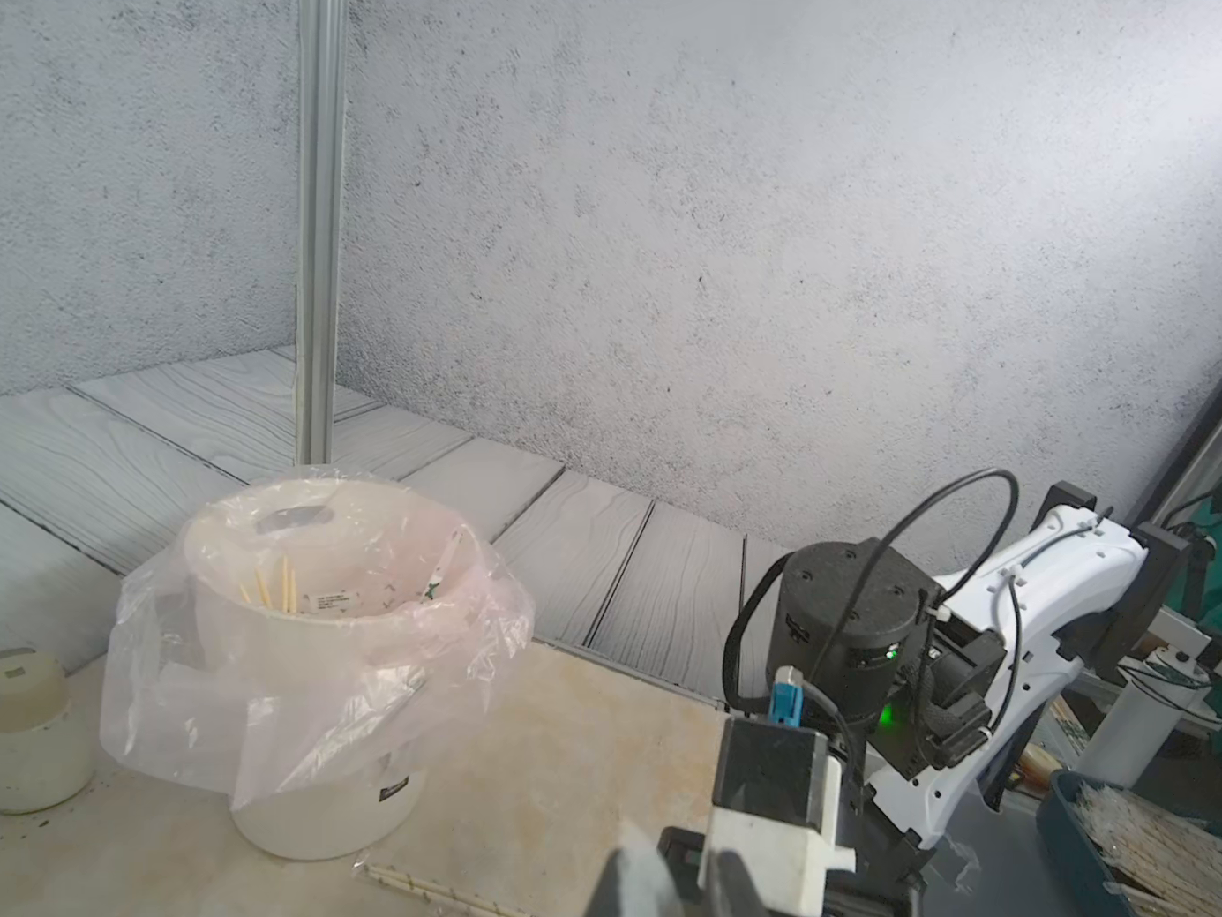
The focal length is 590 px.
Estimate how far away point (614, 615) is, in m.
0.830
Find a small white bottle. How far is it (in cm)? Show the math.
Location: (33, 757)
Edges: (17, 648), (41, 808)
Apparent span = sqrt((41 - 17)^2 + (808 - 648)^2) = 162 px
Real span ≈ 11.7 cm
Depth = focal length * real span / apparent span = 590 * 11.7 / 162 = 42.6 cm
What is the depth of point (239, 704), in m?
0.335
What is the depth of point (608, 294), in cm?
68.6
